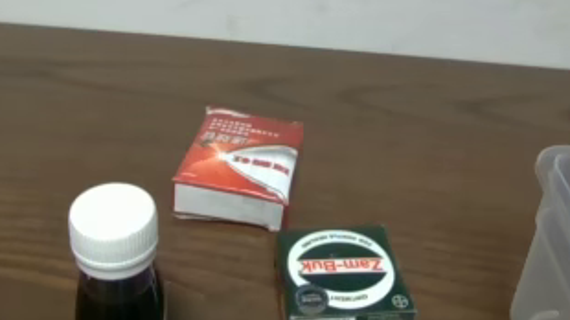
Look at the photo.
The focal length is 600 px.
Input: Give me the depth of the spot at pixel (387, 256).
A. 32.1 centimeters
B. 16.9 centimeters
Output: A
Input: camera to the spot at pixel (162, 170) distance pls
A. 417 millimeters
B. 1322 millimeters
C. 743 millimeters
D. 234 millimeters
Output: A
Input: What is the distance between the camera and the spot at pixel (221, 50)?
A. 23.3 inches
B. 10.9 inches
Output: A
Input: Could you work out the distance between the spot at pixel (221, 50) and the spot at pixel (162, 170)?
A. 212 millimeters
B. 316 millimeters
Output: A
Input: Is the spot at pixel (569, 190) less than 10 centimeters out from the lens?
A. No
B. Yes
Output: A
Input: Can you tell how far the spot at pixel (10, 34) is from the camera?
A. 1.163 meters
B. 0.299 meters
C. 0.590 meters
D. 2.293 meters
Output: C
